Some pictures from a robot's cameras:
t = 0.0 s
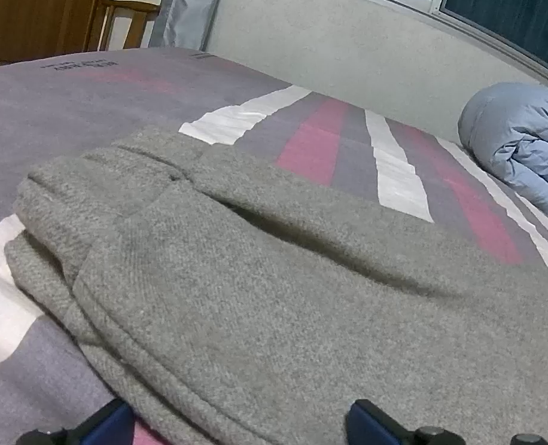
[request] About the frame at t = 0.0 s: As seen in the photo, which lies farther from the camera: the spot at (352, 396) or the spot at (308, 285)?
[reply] spot at (308, 285)
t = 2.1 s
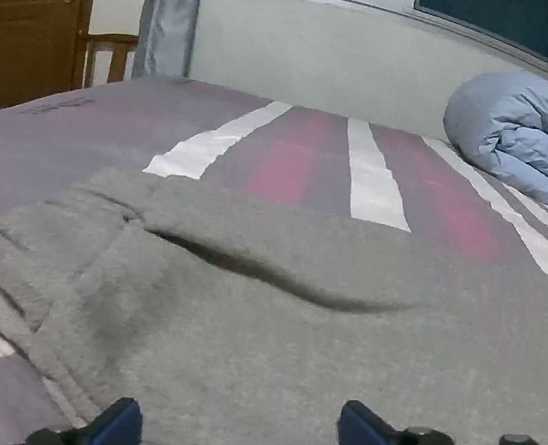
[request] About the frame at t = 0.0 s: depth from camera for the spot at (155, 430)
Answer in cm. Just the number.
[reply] 11.7
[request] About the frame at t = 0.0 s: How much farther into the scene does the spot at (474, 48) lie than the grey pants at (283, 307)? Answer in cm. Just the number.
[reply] 136.7
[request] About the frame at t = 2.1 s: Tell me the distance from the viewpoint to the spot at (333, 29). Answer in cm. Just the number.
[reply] 157.9
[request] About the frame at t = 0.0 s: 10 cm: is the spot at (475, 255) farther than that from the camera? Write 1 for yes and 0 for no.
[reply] 1
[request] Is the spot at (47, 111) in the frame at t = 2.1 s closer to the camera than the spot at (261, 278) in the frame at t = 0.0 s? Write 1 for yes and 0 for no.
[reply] 0
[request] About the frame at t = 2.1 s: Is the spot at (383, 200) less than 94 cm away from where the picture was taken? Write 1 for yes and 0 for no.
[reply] 1
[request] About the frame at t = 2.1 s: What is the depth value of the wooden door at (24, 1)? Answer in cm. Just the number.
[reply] 150.3
